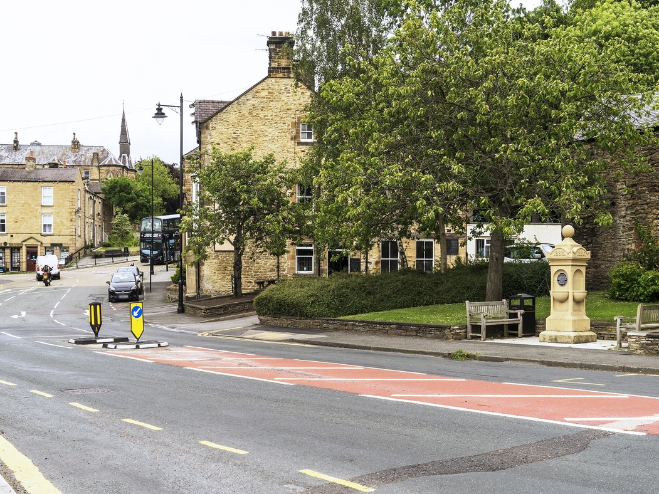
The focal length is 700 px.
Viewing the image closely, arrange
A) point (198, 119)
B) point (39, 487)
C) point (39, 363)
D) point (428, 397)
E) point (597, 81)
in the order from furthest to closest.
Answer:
point (198, 119)
point (597, 81)
point (39, 363)
point (428, 397)
point (39, 487)

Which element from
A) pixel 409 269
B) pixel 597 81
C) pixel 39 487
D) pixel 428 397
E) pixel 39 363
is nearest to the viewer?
pixel 39 487

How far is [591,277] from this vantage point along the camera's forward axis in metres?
31.5

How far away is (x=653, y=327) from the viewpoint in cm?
1775

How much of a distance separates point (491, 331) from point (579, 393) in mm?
10234

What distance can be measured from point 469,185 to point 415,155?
241 cm

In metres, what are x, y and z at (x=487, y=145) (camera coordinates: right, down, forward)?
(5.36, -3.43, 23.67)

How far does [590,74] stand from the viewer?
23.9 metres

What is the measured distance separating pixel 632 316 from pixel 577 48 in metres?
9.39

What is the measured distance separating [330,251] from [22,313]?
54.9 feet

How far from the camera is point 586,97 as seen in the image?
24.4m

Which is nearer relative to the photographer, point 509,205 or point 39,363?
point 39,363

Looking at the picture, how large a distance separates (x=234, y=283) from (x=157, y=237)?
3773 cm

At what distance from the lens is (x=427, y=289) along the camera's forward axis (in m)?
28.9

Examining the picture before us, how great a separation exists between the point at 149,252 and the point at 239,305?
41403mm

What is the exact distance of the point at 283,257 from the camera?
132 feet

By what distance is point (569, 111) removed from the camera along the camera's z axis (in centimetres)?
2297

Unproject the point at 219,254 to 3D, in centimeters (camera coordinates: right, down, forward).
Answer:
(-639, 42, 4033)

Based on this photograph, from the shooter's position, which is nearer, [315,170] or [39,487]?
[39,487]

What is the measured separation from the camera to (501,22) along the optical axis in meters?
25.7

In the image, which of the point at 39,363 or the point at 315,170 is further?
the point at 315,170

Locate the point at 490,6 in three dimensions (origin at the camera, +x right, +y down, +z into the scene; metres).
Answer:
(5.92, -8.87, 25.77)

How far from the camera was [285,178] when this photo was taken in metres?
36.3
